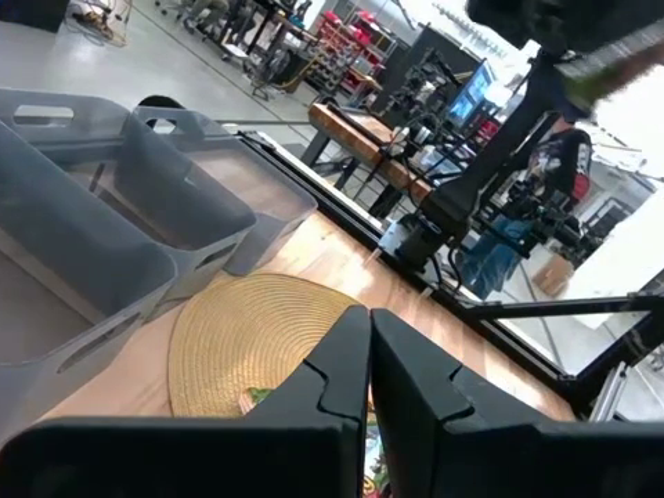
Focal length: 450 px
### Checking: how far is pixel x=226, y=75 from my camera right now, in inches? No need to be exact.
191in

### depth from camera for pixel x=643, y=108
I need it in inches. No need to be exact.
155in

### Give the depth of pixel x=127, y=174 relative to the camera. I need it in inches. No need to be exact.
19in

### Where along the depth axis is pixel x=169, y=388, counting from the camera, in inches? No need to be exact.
12in

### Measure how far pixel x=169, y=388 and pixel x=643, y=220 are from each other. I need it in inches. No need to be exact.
188in

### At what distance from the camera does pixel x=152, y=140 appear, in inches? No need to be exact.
18in

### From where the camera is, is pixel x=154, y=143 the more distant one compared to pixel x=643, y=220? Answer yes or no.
No

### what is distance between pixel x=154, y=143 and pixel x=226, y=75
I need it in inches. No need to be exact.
190in

